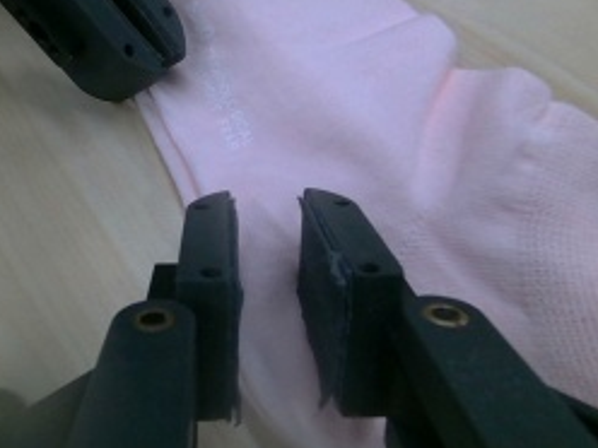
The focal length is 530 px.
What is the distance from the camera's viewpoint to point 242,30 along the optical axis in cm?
13.4

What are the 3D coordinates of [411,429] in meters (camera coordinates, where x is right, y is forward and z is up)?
(0.014, 0.069, -0.026)

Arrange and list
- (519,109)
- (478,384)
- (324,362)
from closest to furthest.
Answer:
(478,384) → (324,362) → (519,109)

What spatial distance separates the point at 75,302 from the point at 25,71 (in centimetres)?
7.8

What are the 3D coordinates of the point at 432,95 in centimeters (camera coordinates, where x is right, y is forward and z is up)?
(2.9, 11.8, 2.8)

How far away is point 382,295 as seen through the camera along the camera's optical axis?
7.2 cm

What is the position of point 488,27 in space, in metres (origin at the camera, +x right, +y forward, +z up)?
(0.053, 0.156, 0.056)

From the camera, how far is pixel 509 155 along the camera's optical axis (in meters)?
0.10

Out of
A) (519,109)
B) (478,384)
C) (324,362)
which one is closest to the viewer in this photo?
(478,384)

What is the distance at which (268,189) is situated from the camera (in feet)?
0.35

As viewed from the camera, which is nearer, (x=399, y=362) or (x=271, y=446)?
(x=399, y=362)

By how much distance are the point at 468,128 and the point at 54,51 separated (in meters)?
0.10

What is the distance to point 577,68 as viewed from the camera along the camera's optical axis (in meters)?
0.15

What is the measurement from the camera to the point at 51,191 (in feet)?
0.41

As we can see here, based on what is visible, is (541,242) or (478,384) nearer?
(478,384)

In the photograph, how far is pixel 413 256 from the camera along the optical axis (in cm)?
9.9

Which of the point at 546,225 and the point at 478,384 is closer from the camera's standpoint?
the point at 478,384

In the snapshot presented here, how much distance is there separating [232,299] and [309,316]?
2.1 cm

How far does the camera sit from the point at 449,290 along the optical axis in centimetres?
9.7

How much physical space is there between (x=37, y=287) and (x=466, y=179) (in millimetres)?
94

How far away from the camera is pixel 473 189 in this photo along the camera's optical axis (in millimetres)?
103

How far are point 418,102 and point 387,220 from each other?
31 millimetres
